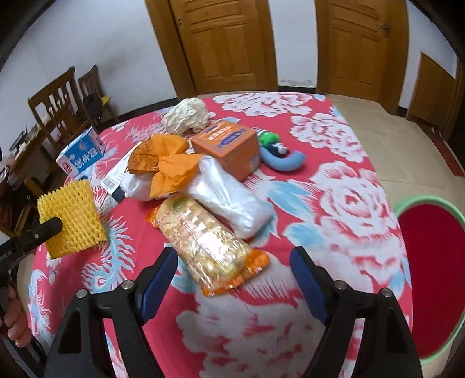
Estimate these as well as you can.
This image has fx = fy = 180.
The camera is 5.2 inches above the table.
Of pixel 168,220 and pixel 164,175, pixel 168,220 is lower.
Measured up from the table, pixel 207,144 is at 1.8 inches.
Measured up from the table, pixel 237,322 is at 0.0 inches.
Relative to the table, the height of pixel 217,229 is 0.8 inches.
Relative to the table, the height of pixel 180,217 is 0.9 inches.
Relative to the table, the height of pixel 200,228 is 0.9 inches.
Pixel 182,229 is 0.9 inches above the table.
